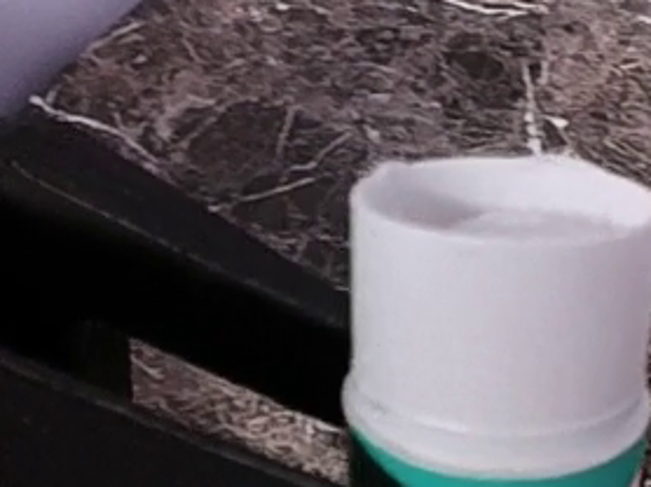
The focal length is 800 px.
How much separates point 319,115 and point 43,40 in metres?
0.260

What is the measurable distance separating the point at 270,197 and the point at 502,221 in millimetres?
382

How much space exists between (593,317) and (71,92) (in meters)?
0.561

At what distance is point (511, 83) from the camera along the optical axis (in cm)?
42.5

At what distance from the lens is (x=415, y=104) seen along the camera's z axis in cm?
43.8

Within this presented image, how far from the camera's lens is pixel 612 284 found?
50 mm

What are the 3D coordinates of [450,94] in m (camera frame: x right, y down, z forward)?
(0.067, -0.082, 0.434)

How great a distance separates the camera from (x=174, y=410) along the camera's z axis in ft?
1.238

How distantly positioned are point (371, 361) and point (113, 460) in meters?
0.020

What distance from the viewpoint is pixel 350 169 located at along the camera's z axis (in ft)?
1.399

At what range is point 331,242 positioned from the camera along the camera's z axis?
15.88 inches

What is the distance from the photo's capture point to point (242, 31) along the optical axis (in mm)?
529

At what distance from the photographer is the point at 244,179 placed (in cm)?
44.9

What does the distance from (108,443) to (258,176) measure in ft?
1.323

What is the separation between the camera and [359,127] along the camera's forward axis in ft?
1.448

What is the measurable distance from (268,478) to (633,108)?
387 millimetres

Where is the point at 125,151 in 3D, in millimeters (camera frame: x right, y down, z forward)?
(-127, -60, 500)

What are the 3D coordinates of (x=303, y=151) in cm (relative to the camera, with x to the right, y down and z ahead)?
(-1.3, -5.1, 44.5)
